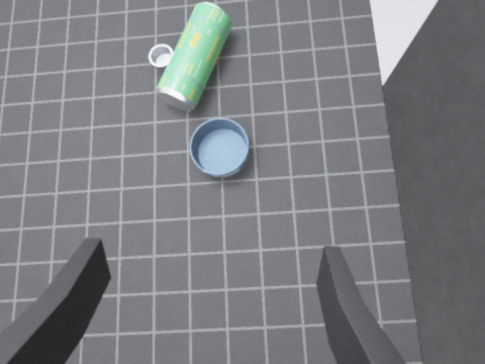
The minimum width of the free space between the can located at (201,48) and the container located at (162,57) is 7 millimeters.
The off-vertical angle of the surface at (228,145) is 90 deg.
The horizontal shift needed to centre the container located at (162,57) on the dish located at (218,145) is 158 millimeters.
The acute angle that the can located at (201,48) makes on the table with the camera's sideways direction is 68 deg.
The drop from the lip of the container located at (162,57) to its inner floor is 16 millimeters.
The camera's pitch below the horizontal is 77 deg.
